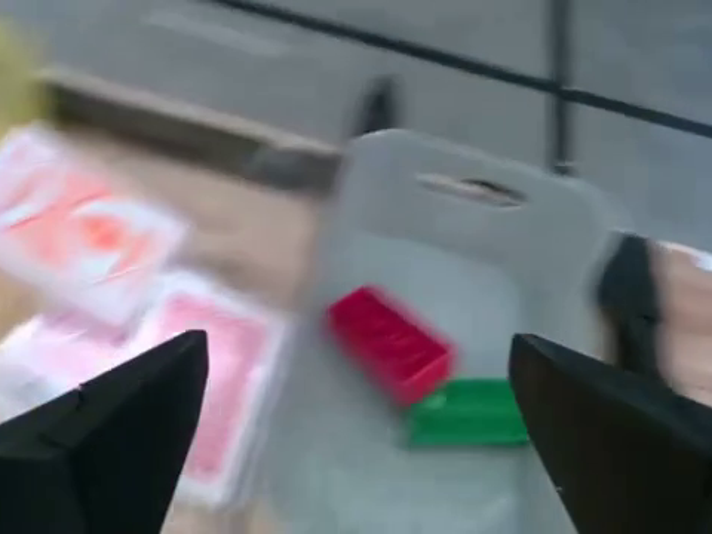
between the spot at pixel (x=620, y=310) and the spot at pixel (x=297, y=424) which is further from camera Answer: the spot at pixel (x=620, y=310)
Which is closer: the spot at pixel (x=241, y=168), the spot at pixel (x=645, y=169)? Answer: the spot at pixel (x=241, y=168)
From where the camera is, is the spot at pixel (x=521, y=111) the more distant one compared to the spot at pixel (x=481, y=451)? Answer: yes
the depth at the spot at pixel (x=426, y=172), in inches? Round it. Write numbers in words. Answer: ten inches
